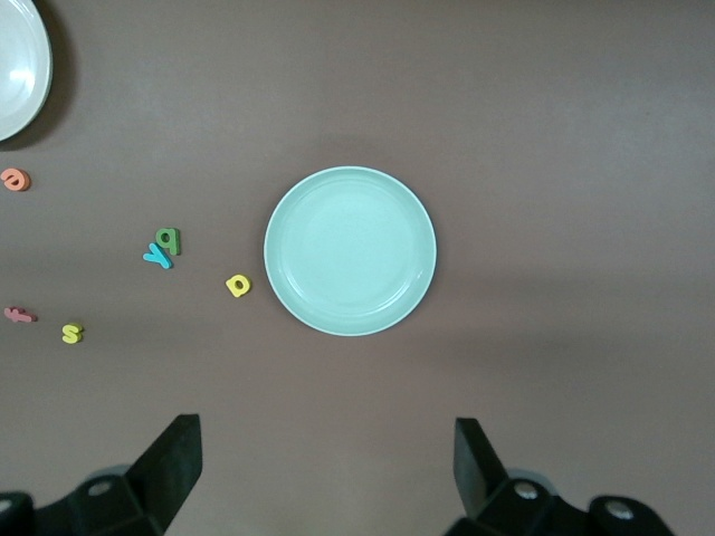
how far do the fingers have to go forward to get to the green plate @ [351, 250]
Approx. 0.362 metres.
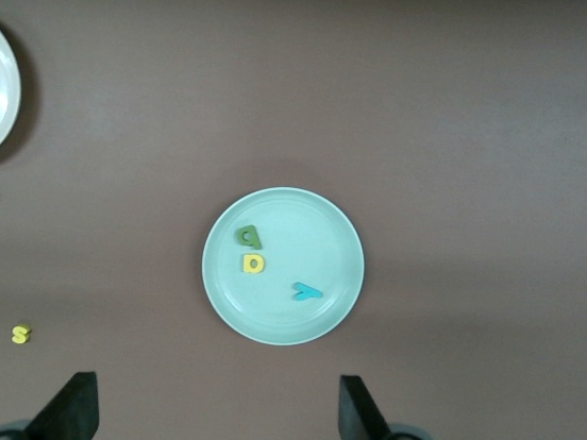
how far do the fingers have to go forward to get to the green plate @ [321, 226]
Approx. 0.354 metres.
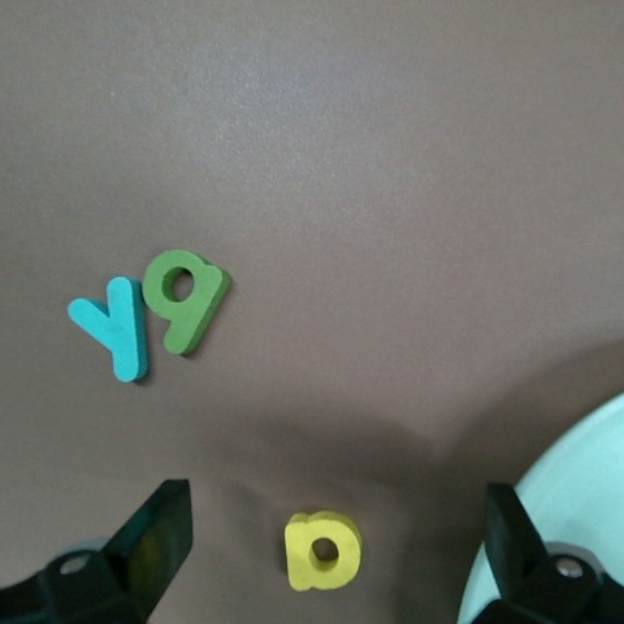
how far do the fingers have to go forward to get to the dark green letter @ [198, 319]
Approx. 0.010 metres.
